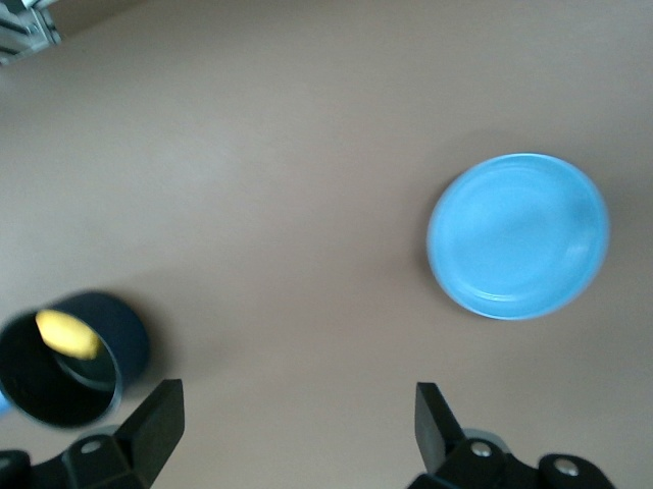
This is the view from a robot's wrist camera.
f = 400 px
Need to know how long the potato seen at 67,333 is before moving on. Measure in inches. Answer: 3.5 in
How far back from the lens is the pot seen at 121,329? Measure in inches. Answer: 20.1 in
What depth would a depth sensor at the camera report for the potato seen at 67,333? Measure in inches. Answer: 19.5 in
